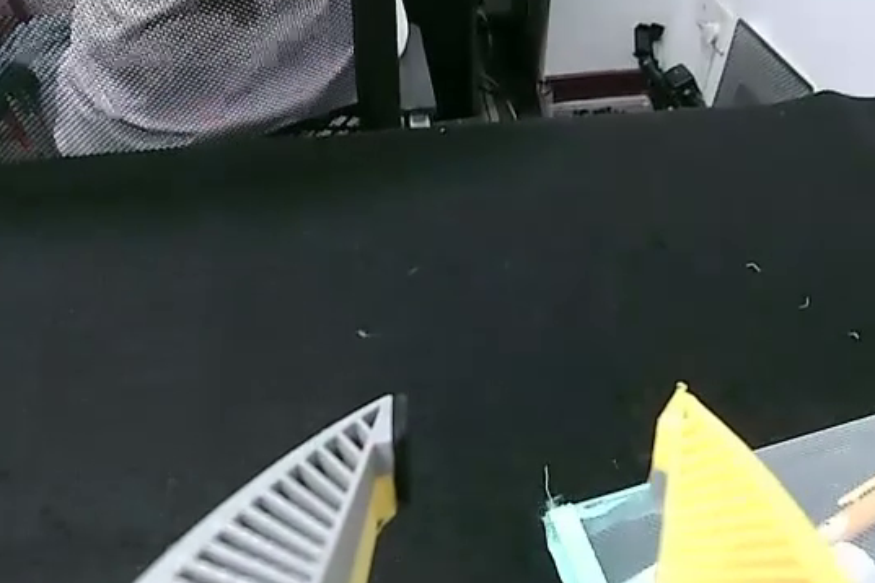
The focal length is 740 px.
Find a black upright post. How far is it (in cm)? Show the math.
Pixel: (370, 8)
Opposite edges: (353, 20), (394, 18)
Apparent size = √((394 − 353)² + (20 − 18)²) = 41 px
True size ≈ 3.3 cm
Depth = focal length × true size / apparent size = 740 × 3.3 / 41 = 59.6 cm
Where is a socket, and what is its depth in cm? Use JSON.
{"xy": [704, 21], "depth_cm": 155.3}
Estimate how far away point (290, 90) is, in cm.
66.9
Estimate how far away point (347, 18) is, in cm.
64.3
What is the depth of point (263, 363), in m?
0.36
